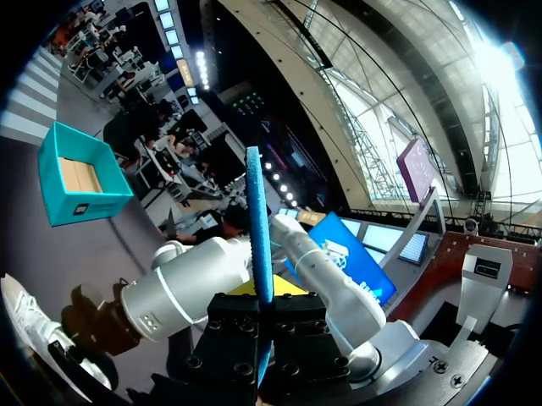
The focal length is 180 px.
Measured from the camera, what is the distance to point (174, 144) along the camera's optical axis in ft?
9.55

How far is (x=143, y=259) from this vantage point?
1.925ft

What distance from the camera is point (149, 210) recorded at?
2214 millimetres

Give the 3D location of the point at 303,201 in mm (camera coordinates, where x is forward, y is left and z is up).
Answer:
(6248, -1207, 194)

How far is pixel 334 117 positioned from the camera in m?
5.22

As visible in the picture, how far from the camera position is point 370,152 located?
4557mm

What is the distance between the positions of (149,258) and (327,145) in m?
5.83

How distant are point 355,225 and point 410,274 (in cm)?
216.9

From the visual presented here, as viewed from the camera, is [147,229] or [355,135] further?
[355,135]

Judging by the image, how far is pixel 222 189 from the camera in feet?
16.55

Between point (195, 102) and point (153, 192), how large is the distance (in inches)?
171.34

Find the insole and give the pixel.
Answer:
[256, 229]

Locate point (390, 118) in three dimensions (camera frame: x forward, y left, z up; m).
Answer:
(3.510, -3.216, 2.344)

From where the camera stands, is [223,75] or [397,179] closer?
[397,179]

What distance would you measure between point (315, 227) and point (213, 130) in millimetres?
4982

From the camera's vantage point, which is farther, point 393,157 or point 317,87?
point 317,87

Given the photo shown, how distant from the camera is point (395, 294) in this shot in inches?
66.86

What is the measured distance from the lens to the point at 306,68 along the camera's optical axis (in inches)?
179.98
